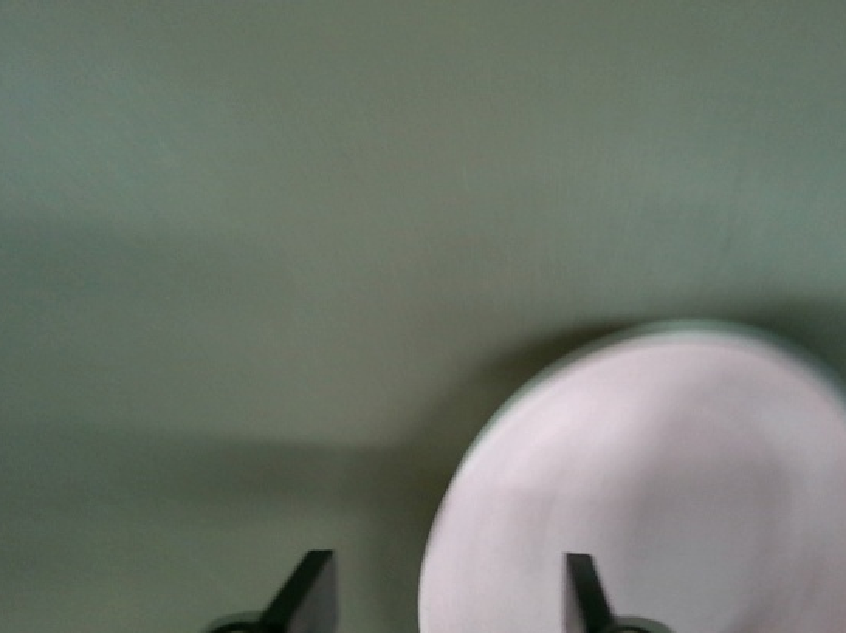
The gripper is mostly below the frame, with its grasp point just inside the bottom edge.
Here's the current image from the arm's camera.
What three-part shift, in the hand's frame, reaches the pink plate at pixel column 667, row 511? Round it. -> 3 inches right, 0 inches up, 3 inches forward
